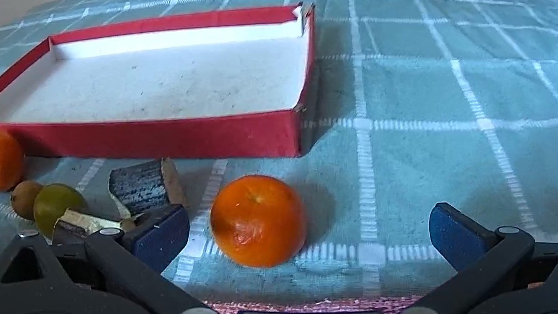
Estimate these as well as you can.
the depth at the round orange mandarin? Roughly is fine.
152 mm
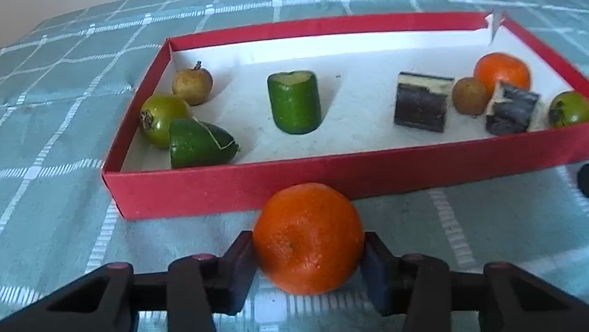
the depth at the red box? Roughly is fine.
181 mm
